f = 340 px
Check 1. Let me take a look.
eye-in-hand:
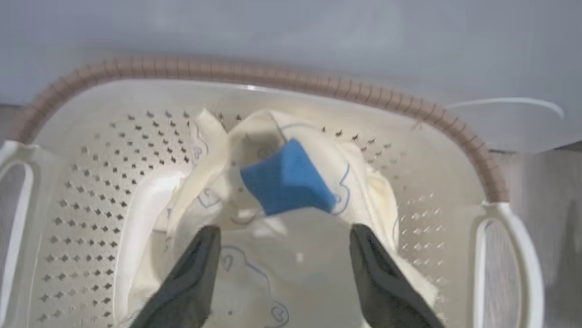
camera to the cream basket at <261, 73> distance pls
22.2 centimetres from the camera.
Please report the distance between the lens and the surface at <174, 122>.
The surface at <174, 122> sits about 26.0 centimetres away.
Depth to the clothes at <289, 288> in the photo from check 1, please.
Roughly 18.6 centimetres from the viewpoint.
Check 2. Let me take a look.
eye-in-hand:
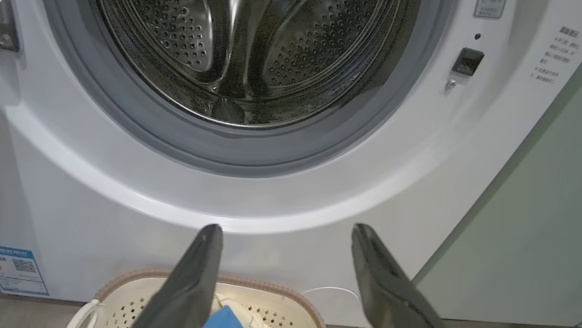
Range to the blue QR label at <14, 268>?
About 44.2 centimetres.
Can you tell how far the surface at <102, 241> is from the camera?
It's about 41.3 centimetres away.
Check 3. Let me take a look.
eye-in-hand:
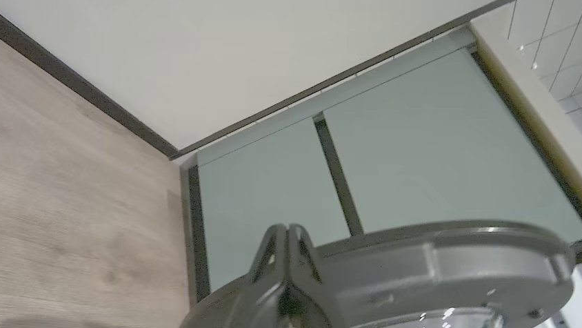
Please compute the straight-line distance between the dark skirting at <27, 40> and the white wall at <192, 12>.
It's about 37.0 centimetres.
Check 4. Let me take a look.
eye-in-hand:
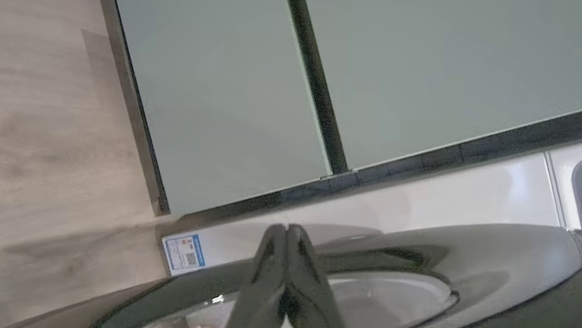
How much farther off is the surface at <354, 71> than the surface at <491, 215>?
Close to 7.2 centimetres.
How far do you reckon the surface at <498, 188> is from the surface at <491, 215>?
About 3.3 centimetres.
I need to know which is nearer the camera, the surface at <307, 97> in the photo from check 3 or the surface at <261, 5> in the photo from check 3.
The surface at <261, 5> in the photo from check 3, by the look of it.
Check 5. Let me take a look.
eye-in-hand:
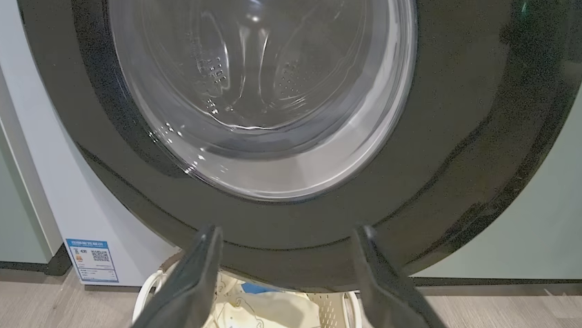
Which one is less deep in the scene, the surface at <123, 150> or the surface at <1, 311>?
That's the surface at <123, 150>.
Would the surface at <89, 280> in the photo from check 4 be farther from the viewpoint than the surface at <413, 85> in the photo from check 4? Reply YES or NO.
YES
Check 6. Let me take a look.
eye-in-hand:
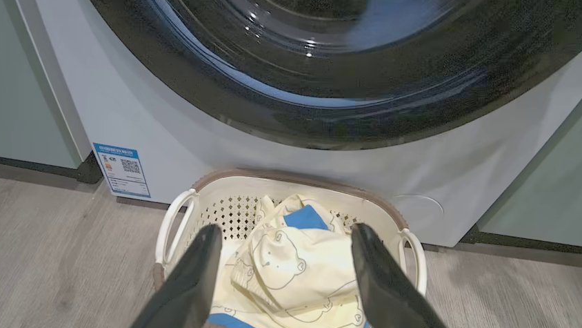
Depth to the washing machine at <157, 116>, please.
Depth: 44.3 centimetres.
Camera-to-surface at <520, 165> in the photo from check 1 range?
39.2 centimetres, roughly.
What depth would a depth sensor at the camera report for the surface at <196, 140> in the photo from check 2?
It's about 36.2 centimetres away.
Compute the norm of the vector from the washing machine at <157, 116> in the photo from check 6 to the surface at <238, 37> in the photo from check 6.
Roughly 17.0 centimetres in a straight line.
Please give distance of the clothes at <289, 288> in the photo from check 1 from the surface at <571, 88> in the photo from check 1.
It comes to 22.4 centimetres.
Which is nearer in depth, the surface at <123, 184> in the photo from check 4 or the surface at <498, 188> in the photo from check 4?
It looks like the surface at <498, 188> in the photo from check 4 is nearer.
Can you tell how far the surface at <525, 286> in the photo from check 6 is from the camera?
The surface at <525, 286> in the photo from check 6 sits about 56.6 centimetres away.
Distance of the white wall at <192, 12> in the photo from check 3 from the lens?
Roughly 79.6 centimetres from the viewpoint.
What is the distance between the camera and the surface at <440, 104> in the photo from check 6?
Around 33.9 centimetres.
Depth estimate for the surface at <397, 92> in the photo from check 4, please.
It's 44.4 centimetres away.
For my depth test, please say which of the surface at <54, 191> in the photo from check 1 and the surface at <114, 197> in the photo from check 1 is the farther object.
That would be the surface at <114, 197> in the photo from check 1.
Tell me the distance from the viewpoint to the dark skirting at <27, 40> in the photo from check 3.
Around 73.9 centimetres.
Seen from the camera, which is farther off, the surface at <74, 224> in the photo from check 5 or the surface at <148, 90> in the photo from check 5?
Looks like the surface at <74, 224> in the photo from check 5.
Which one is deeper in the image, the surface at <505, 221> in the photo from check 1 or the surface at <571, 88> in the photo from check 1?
I'd go with the surface at <571, 88> in the photo from check 1.
